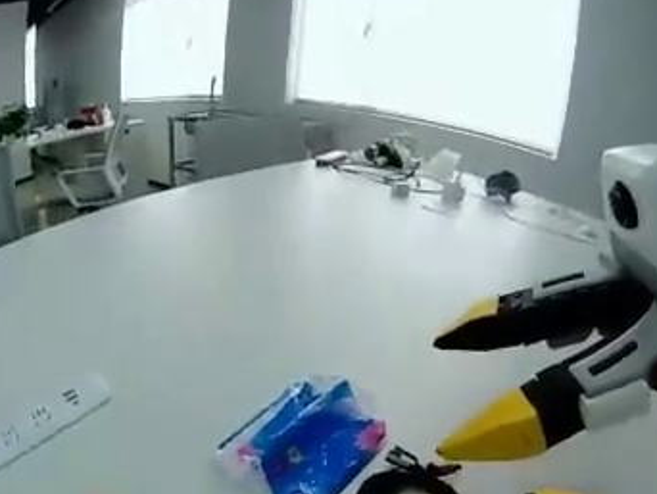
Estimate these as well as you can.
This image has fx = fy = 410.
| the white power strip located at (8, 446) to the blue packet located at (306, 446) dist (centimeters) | 30 |
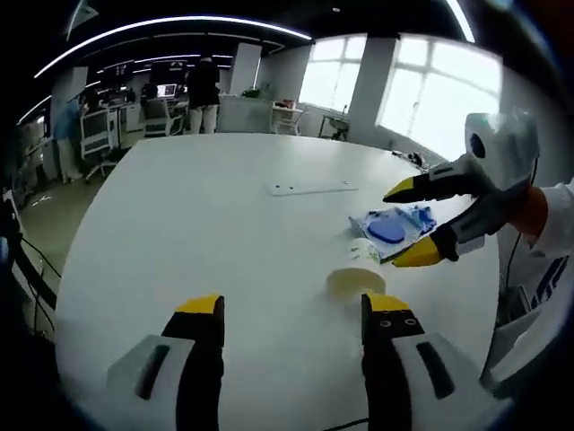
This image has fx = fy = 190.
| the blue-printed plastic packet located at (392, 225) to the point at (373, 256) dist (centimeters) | 21 |
